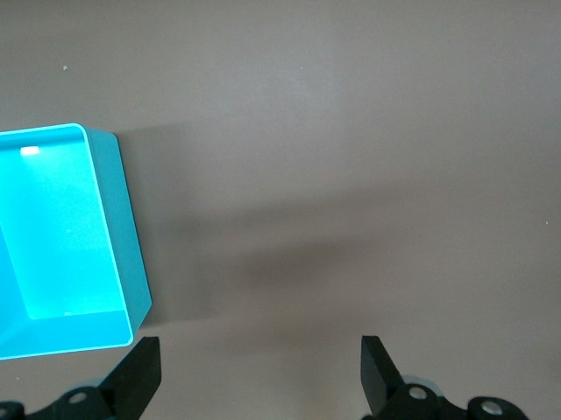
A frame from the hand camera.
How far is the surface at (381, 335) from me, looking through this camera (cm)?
Somewhere near 60.4 cm.
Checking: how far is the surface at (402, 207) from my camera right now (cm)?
Approximately 55.4 cm.
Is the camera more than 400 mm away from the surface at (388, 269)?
Yep
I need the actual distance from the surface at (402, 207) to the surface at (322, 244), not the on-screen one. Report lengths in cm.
They're about 14.5 cm apart.
